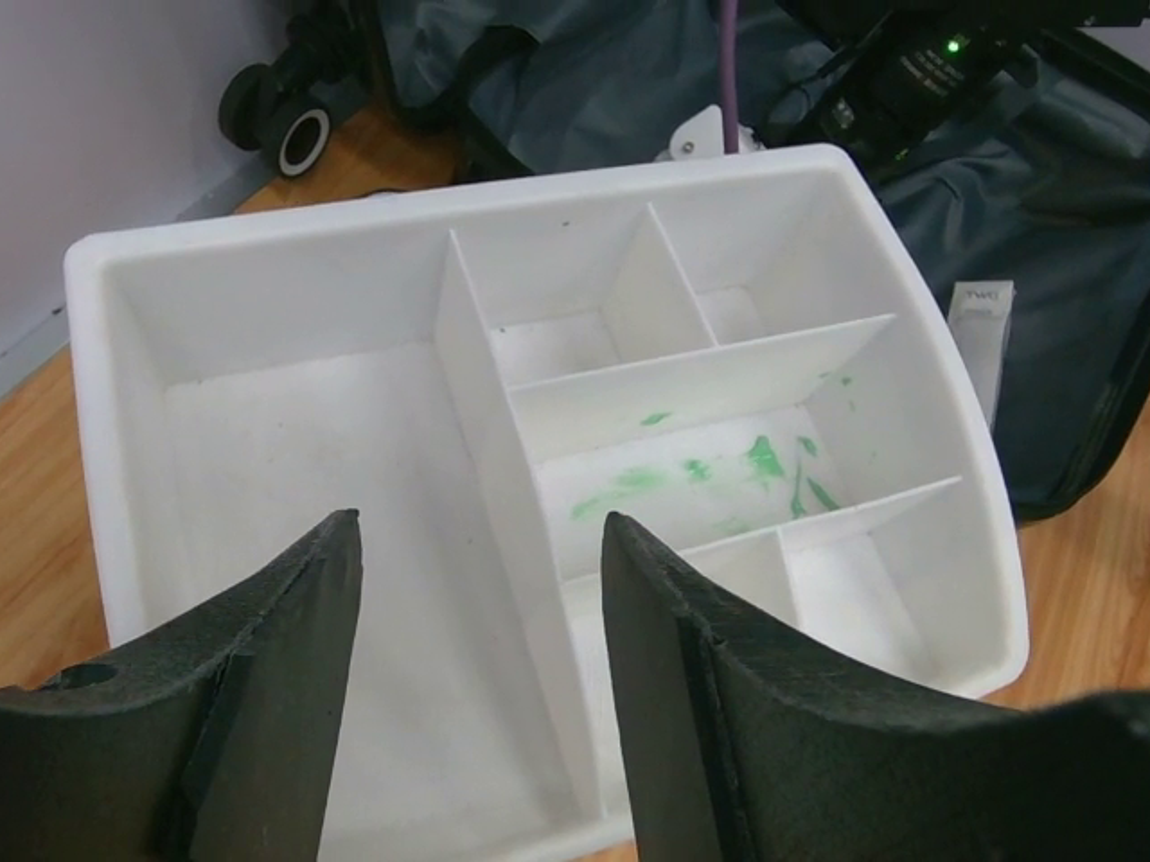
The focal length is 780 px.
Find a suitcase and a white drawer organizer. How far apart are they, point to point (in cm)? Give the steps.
Suitcase: pixel (1095, 236), depth ≈ 54.2 cm
White drawer organizer: pixel (288, 433), depth ≈ 23.9 cm
Gap in the image plane ≈ 51.0 cm
Depth gap = 54.2 - 23.9 = 30.3 cm
Distance = √(gap in the image plane² + depth gap²) = √(51.0² + 30.3²) = 59.3 cm
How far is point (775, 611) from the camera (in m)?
0.205
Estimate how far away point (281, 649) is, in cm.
9.0
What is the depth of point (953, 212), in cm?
59.3
